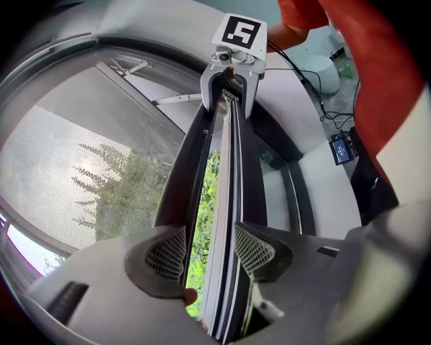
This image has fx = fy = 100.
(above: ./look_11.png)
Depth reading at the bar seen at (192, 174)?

4.4 inches.

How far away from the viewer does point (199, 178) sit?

4.5 inches.

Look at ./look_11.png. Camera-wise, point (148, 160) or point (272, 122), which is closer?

Point (148, 160).

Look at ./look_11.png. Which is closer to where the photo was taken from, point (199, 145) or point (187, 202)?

Point (187, 202).

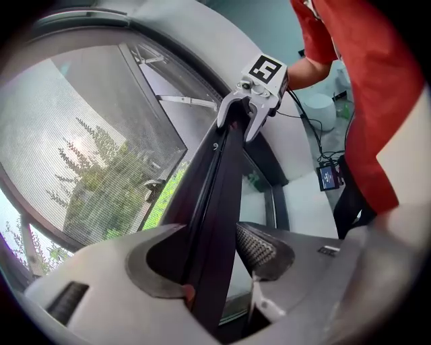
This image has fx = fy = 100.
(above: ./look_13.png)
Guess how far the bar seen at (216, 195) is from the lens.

4.9 inches.

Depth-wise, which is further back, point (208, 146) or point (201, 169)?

Point (208, 146).

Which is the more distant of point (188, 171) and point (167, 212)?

Point (188, 171).

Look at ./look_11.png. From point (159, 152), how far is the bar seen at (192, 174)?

17.1 inches.

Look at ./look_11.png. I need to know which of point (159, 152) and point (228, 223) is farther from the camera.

Point (159, 152).

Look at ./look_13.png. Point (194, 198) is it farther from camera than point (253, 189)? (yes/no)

No.

